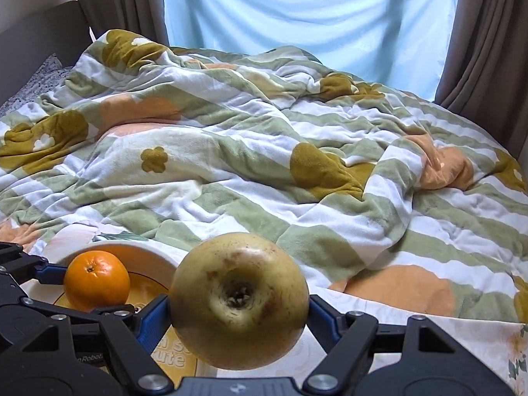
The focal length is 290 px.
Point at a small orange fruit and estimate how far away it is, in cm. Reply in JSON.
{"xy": [96, 281], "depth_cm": 20.4}
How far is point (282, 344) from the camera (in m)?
0.11
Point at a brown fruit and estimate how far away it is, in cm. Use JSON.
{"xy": [238, 295], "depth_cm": 11.3}
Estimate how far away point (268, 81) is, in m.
0.77
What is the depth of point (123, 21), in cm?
99.0
